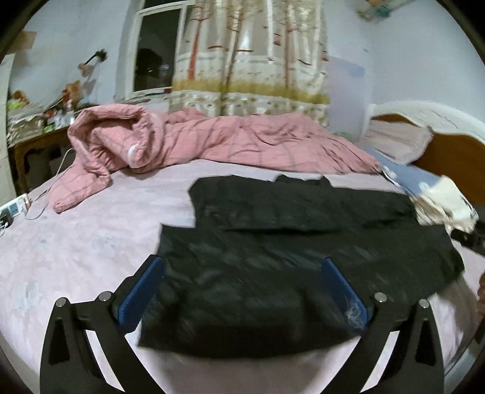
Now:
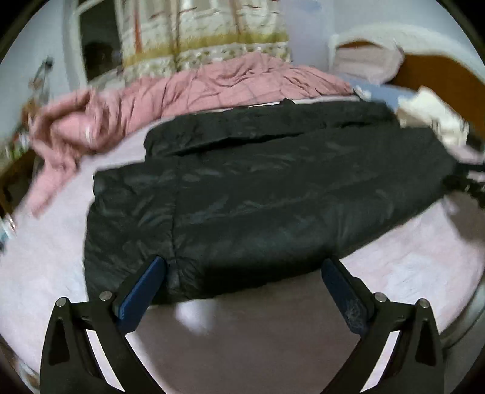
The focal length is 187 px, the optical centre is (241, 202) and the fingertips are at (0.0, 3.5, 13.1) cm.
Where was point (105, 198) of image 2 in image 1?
[171, 260]
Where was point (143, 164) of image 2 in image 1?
[206, 234]
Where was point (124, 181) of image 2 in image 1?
[187, 247]
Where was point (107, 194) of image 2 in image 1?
[173, 256]
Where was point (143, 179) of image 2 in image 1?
[207, 250]
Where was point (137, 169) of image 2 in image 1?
[200, 238]
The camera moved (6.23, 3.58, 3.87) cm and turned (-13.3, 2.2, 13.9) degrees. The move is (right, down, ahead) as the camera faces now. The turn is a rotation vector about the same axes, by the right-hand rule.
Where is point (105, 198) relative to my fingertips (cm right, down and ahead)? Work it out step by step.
Same point in image 1: (171, 260)
Lens distortion: too large to triangulate
Depth ≈ 14.1 cm
Right of the camera ≈ -12.7 cm
Down from the camera ≈ -0.4 cm
Offset = (right, down, depth) - fingertips = (-12.7, -0.4, 14.1) - (0.0, 3.5, 13.1) = (-12.7, -3.9, 1.0) cm
Between the fingers? no
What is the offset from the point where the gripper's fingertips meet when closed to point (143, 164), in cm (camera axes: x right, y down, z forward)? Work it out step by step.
Same point in image 1: (206, 234)
Lens distortion: too large to triangulate
Depth ≈ 16.7 cm
Right of the camera ≈ -9.8 cm
Down from the camera ≈ -3.8 cm
Offset = (right, down, depth) - fingertips = (-9.8, -3.8, 16.7) - (0.0, 3.5, 13.1) = (-9.8, -7.3, 3.6) cm
Between the fingers? no
